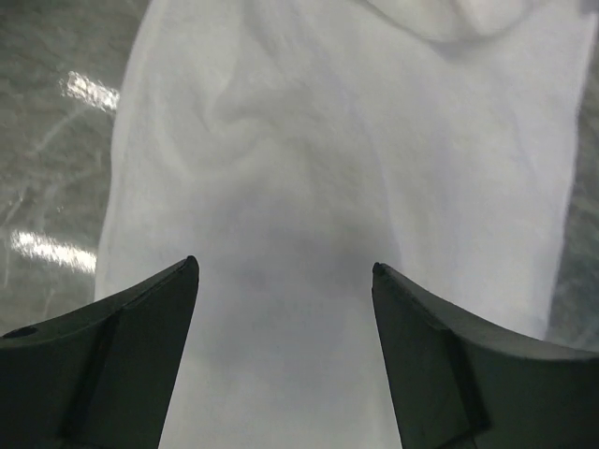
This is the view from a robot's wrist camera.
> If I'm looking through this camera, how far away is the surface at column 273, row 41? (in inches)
9.2 in
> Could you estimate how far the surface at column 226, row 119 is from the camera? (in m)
0.234 m
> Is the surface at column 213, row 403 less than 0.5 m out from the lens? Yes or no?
yes
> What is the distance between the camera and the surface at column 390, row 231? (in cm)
27.4 cm
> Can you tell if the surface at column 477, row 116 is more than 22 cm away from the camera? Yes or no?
yes
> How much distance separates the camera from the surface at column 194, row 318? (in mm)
247 mm
